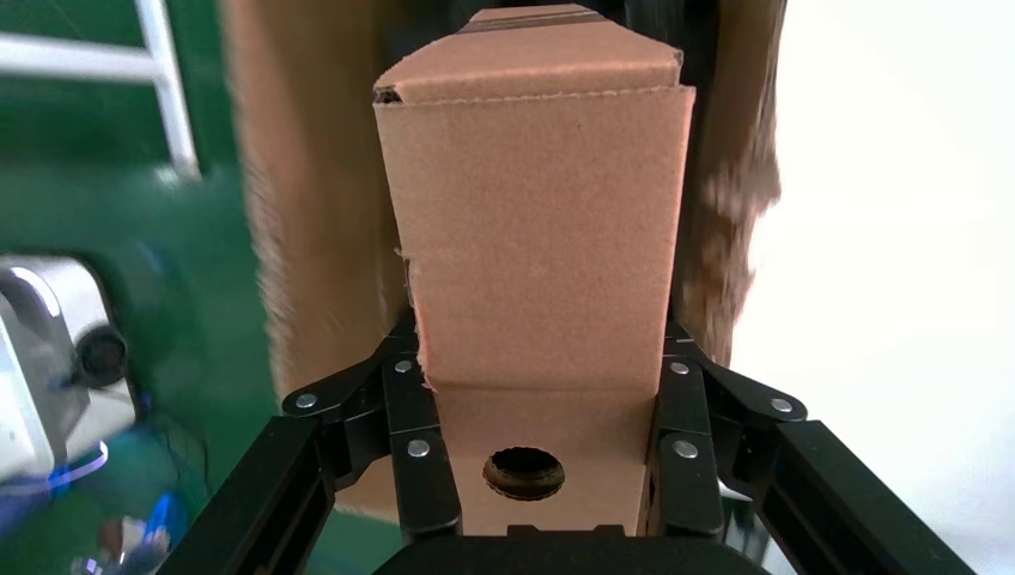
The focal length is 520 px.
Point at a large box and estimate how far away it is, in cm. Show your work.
Pixel: (523, 260)
Edges: (407, 269), (670, 269)
Span in pixels = 670 - 407 = 263 px
Physical span: about 5.3 cm
Distance from the camera = focal length * physical span / span in pixels = 520 * 5.3 / 263 = 10.5 cm
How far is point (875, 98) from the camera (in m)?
0.40
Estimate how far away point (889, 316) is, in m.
0.46
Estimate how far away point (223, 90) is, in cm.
119.8
